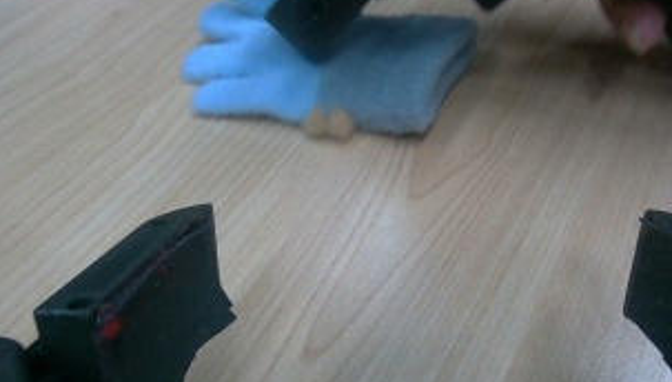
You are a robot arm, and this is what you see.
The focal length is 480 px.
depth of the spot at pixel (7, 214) 19.0 cm
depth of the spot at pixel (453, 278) 13.1 cm
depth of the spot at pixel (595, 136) 15.5 cm
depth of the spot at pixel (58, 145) 21.5 cm
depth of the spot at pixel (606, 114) 16.0 cm
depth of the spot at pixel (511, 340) 11.6 cm
